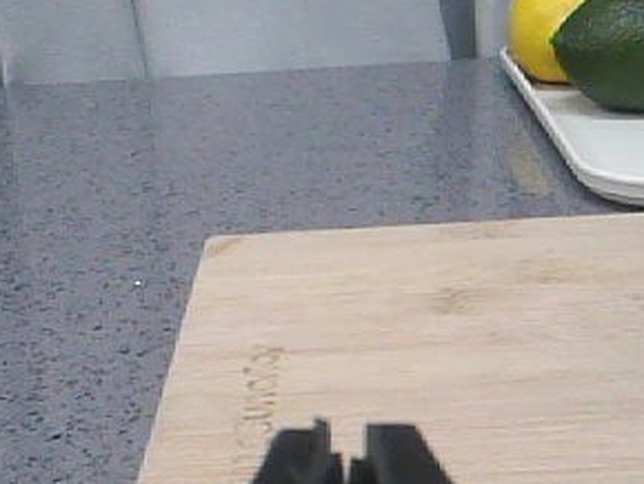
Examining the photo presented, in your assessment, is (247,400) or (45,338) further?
(45,338)

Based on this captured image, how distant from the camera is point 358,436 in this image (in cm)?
26.4

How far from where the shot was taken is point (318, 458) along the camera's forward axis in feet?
0.37

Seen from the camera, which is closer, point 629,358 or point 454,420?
point 454,420

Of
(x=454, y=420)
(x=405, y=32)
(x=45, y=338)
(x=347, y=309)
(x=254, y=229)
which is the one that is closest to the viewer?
(x=454, y=420)

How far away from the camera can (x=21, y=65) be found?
0.69 meters

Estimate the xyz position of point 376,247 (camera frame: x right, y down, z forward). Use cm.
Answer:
(1.9, 0.2, 37.2)

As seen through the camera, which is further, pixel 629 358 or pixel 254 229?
pixel 254 229

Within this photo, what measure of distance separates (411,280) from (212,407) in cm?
9.1

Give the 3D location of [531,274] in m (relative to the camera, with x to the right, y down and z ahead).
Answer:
(0.066, 0.010, 0.343)

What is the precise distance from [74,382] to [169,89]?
1.206 feet

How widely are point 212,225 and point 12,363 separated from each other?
124 millimetres

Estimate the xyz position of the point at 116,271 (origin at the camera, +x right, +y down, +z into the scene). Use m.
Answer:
(-0.077, 0.011, 0.409)

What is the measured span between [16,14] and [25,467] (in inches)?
17.59

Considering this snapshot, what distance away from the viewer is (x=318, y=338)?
0.31 meters

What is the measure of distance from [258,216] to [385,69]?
0.26 m

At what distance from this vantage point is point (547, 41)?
579 mm

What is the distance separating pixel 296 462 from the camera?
4.38 inches

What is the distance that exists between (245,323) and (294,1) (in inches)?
15.60

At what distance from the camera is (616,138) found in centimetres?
50.9

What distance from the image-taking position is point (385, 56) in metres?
0.69

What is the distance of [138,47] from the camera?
69.2cm

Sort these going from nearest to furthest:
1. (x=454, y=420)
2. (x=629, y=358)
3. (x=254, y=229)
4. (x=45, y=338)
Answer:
(x=454, y=420) → (x=629, y=358) → (x=45, y=338) → (x=254, y=229)
